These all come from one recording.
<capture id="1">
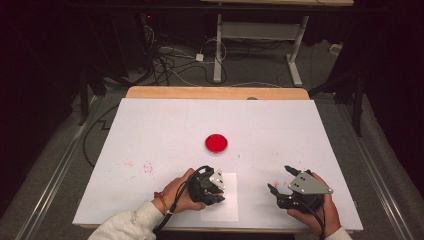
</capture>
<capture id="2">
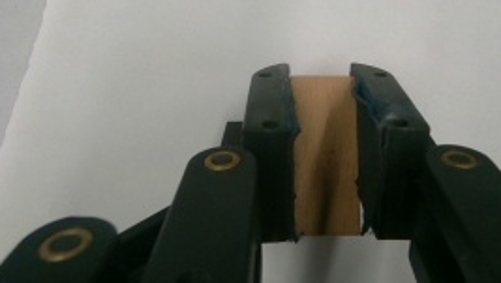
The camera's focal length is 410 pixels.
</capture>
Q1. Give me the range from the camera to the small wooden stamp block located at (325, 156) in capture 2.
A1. 10 centimetres.

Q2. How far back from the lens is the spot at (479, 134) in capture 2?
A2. 11 centimetres.

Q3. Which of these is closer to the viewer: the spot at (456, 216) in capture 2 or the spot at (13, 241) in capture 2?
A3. The spot at (456, 216) in capture 2.

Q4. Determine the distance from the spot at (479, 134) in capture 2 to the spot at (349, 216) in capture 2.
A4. 5 centimetres.

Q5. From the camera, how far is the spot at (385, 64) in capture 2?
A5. 11 centimetres.

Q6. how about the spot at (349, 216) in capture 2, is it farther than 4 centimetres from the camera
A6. Yes.

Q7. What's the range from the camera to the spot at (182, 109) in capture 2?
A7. 12 centimetres.

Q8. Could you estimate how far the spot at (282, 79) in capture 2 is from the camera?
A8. 10 centimetres.

